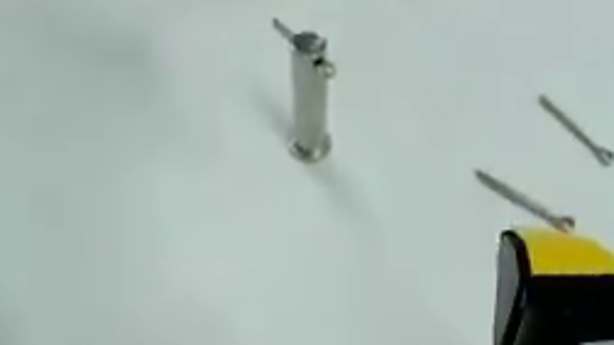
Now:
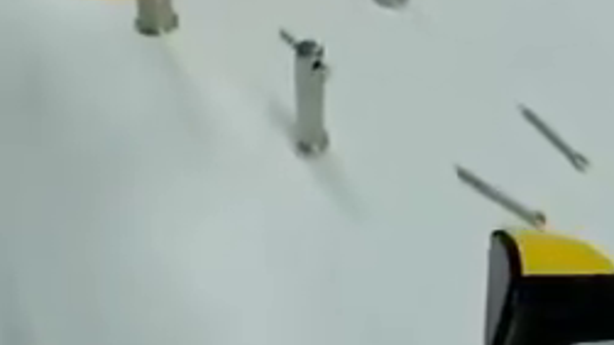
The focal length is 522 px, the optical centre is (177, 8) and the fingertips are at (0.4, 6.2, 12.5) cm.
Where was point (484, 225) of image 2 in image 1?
[495, 226]
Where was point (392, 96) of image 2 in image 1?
[397, 88]
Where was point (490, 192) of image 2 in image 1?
[513, 196]
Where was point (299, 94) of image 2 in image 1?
[297, 92]
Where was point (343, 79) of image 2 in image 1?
[346, 75]
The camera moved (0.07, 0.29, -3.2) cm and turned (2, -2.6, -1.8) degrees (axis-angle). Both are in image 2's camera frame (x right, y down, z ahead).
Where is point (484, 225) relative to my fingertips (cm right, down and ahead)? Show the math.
Same point in image 1: (495, 226)
Lens distortion: too large to triangulate
Depth: about 18.9 cm
Right of the camera: about 13.7 cm
Down from the camera: about 9.7 cm
From the fingertips = (right, down, depth) - fingertips = (13.7, 9.7, 18.9) - (0.4, 6.2, 12.5) = (13.3, 3.5, 6.4) cm
Is that point where the fingertips would close? no
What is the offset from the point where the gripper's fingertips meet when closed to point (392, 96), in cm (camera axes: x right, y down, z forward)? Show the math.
Same point in image 1: (397, 88)
Lens distortion: noticeable, but triangulation still works here
Without the rotation = (397, 88) rotated by (-2, 2.6, 1.8) degrees = (424, 116)
Shift in x = 424 - 392 = 32 px
Pixels from centre = 424 - 177 = 247 px
Depth = (focal length * move right - pixels from centre * move ahead) / shift = (522 * 0.07 - 247 * (-3.2)) / 32 = (36.54 - (-790.4)) / 32 = 826.94 / 32 = 25.8 cm
Right of the camera: about 11.4 cm
Down from the camera: about 4.7 cm
From the fingertips = (right, down, depth) - fingertips = (11.4, 4.7, 25.8) - (0.4, 6.2, 12.5) = (11.0, -1.5, 13.3) cm
Is that point where the fingertips would close? no
